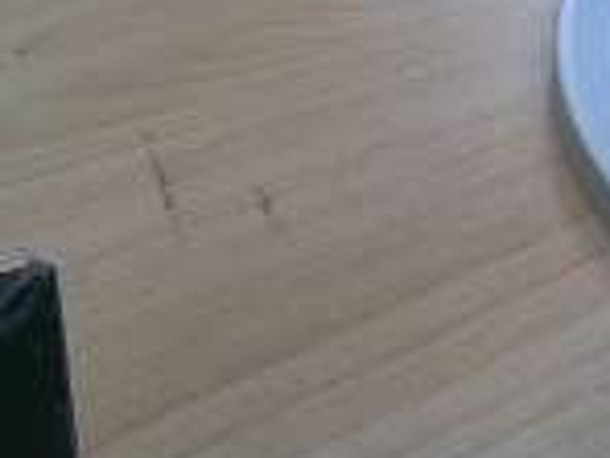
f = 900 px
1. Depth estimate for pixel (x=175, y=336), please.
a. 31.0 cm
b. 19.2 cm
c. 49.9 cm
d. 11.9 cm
b. 19.2 cm
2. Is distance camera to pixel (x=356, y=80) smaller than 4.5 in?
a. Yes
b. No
b. No
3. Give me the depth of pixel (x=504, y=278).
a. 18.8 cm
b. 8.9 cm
a. 18.8 cm
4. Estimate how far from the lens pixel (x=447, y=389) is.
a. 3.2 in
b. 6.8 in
b. 6.8 in
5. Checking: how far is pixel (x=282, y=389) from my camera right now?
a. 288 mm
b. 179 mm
b. 179 mm
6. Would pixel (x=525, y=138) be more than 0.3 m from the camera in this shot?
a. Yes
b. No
b. No
